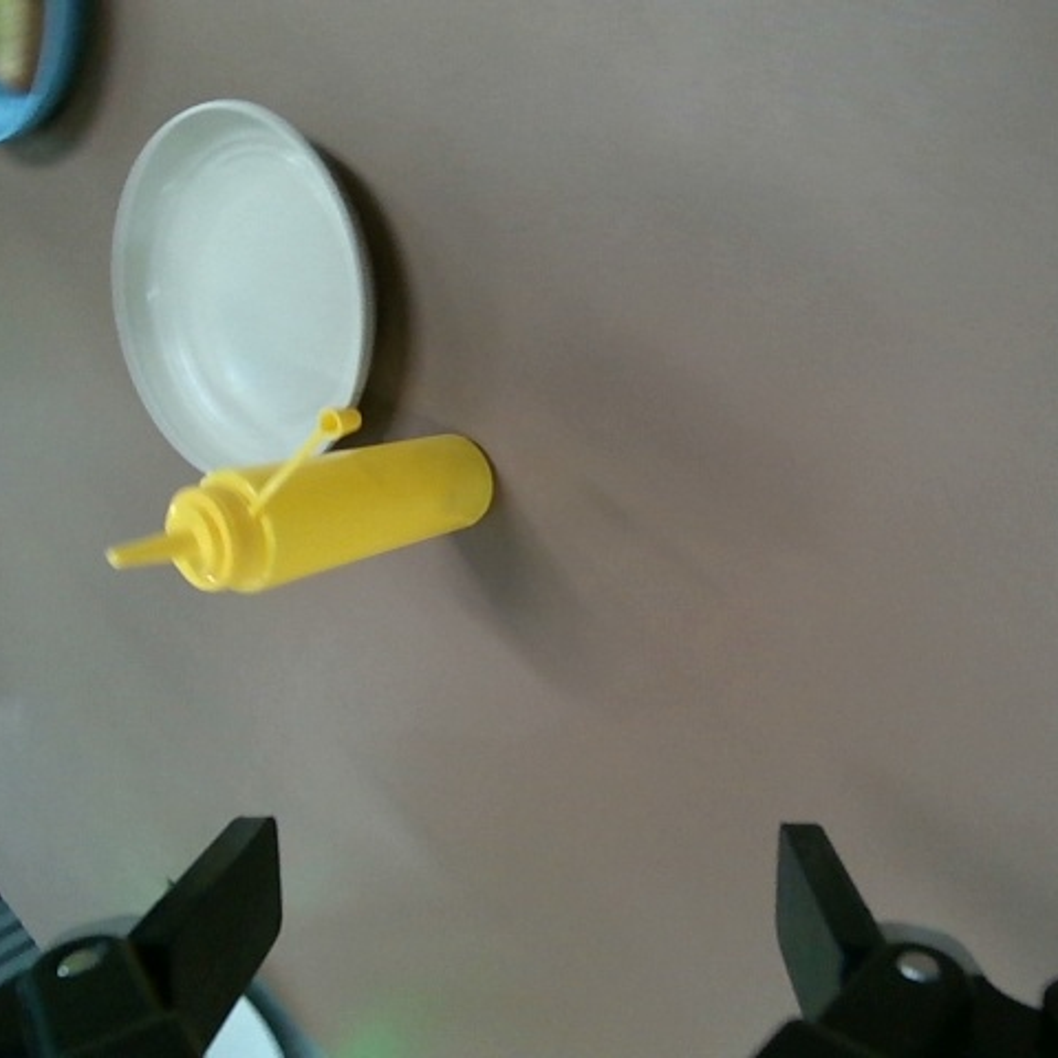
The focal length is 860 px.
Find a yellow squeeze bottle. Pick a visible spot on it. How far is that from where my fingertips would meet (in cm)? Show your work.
Where the fingertips would meet: at (535, 843), depth ≈ 16.4 cm
Yellow squeeze bottle: at (250, 530), depth ≈ 29.9 cm
Ahead = object depth - fingertip depth = 29.9 - 16.4 = 13.5 cm
Right of the fingertips ≈ -10.9 cm
Down from the fingertips ≈ -6.1 cm
Distance = √(ahead² + right² + down²) = √(13.5² + (-10.9)² + (-6.1)²) = 18.4 cm
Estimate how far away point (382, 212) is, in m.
0.425
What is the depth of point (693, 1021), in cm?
41.8
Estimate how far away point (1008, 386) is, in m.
0.295
